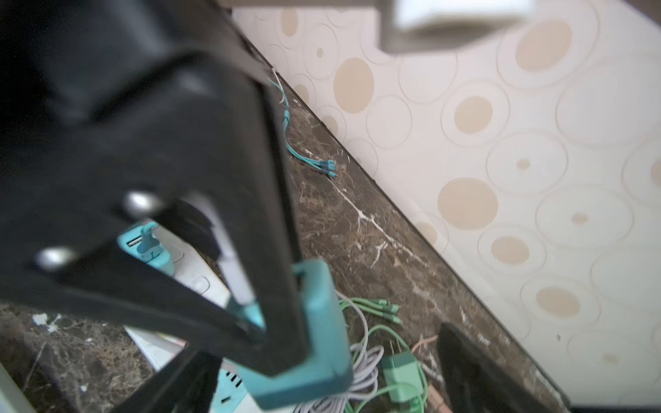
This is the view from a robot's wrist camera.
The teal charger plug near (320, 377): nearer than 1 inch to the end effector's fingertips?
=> Yes
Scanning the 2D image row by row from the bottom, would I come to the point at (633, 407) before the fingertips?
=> Yes
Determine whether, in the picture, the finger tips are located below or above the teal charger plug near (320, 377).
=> Above
